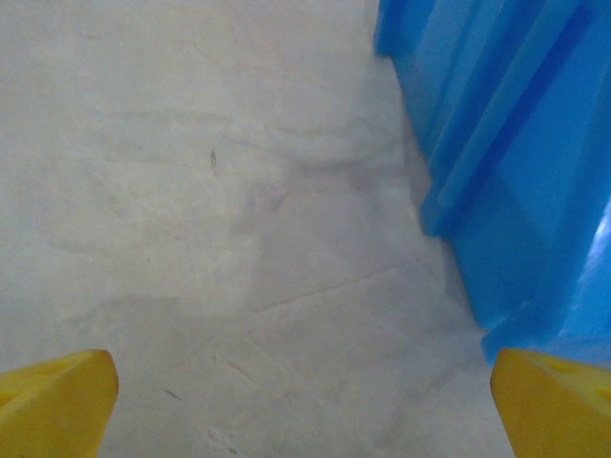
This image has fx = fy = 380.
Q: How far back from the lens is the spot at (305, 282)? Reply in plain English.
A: Roughly 15.1 cm.
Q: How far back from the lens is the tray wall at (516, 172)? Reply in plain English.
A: Roughly 11.2 cm.
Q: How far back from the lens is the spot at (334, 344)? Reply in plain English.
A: Roughly 13.8 cm.
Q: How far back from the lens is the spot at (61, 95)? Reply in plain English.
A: Roughly 20.6 cm.
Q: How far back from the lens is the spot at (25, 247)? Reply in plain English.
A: Roughly 15.4 cm.
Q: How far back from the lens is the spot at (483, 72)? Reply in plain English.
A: Roughly 11.2 cm.
